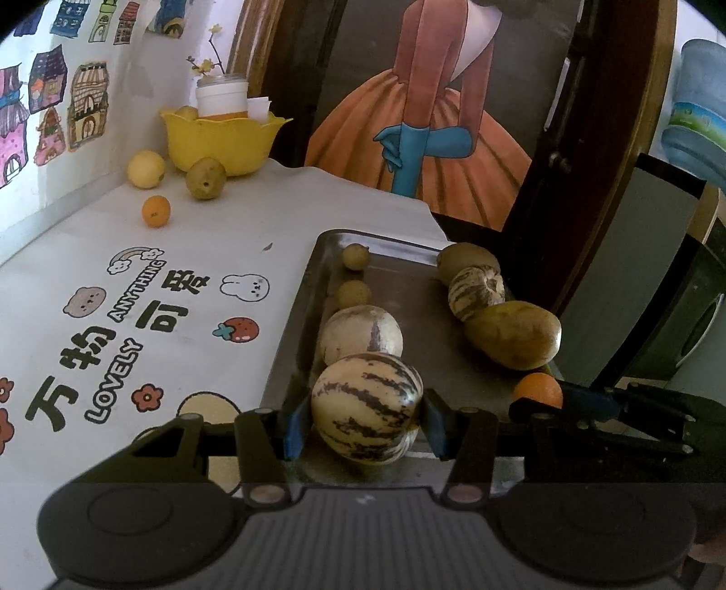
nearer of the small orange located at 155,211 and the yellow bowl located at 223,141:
small orange
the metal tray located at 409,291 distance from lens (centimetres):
31.2
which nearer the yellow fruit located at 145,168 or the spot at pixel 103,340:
spot at pixel 103,340
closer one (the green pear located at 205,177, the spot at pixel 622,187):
green pear located at 205,177
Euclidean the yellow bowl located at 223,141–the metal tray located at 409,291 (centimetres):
33.4
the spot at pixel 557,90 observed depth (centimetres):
66.9
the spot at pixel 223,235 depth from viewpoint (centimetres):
31.6
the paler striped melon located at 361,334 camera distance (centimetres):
18.3
